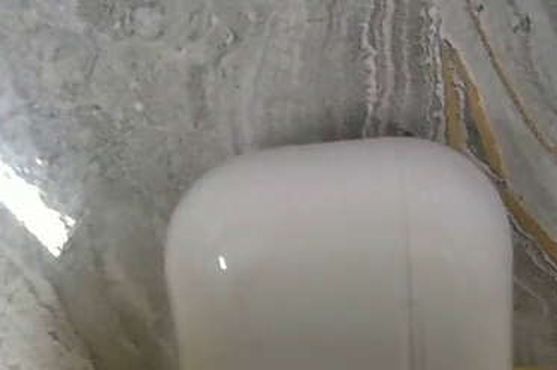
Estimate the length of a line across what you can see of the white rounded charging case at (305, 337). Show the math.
Real size ≈ 4.3 cm
Endpoints: (178, 337), (509, 337)
Size in the image = 509 - 178 = 331 px
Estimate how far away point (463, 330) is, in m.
0.070
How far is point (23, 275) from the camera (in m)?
0.087
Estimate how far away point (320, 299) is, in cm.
6.9
